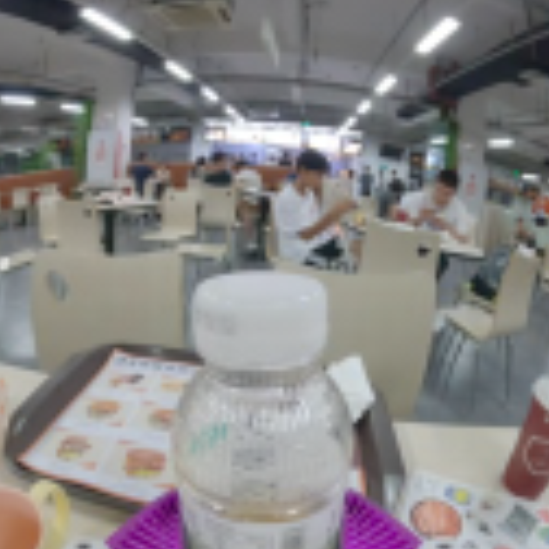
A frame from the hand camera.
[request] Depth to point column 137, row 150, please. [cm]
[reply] roughly 747.1 cm
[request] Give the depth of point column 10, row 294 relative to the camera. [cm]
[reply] roughly 322.4 cm
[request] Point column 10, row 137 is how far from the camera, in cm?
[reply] roughly 648.0 cm
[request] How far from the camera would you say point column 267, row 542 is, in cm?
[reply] roughly 8.5 cm
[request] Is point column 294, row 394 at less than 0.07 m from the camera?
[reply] no
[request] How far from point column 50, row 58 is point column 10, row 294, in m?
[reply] roughly 4.866 m
